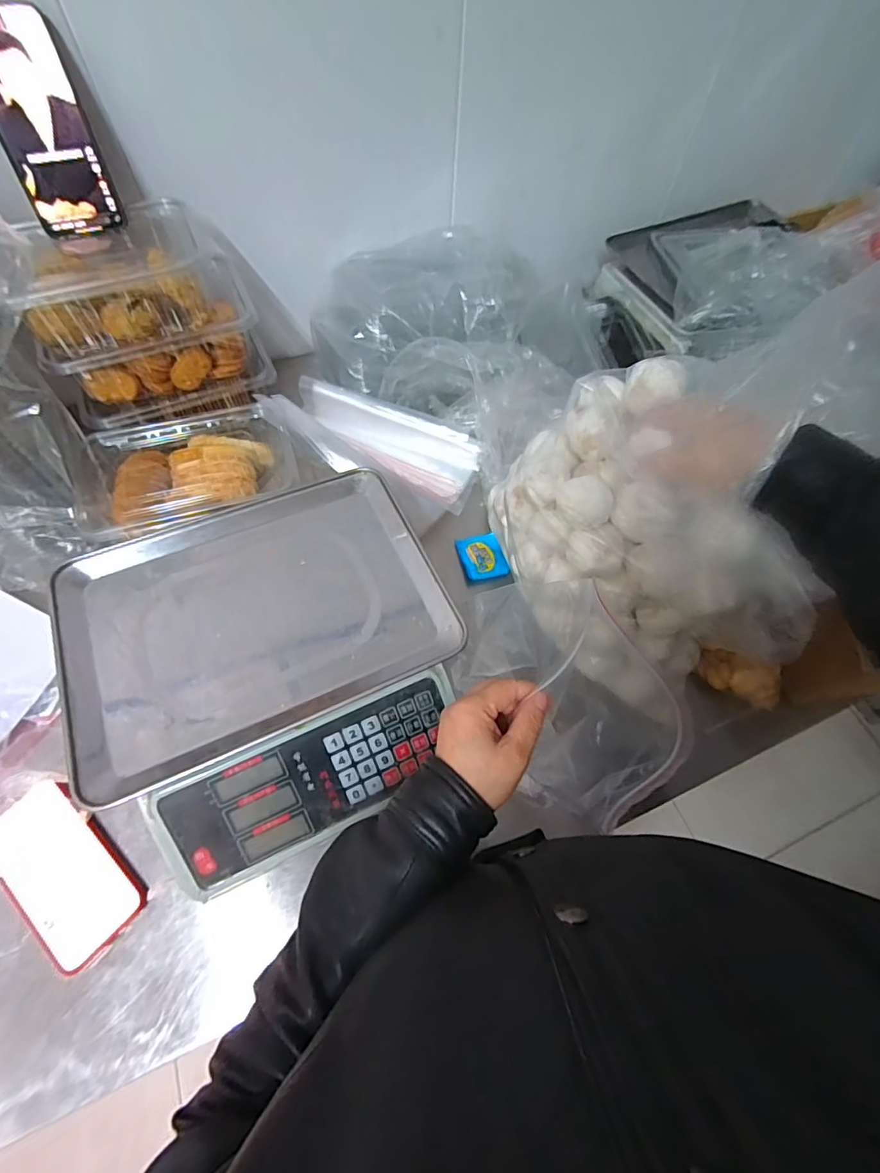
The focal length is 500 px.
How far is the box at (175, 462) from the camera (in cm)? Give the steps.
Opposite edges: (80, 491), (292, 449)
Physical size ~ 27.0 cm
Size in the image = sqrt((292 - 80)**2 + (491 - 449)**2) = 216 px
Depth = focal length * physical size / size in the image = 500 * 27.0 / 216 = 62.5 cm
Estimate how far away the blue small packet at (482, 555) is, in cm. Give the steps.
Opposite edges: (476, 536), (490, 581)
Physical size ~ 6.1 cm
Size in the image = sqrt((490 - 476)**2 + (581 - 536)**2) = 47 px
Depth = focal length * physical size / size in the image = 500 * 6.1 / 47 = 64.9 cm
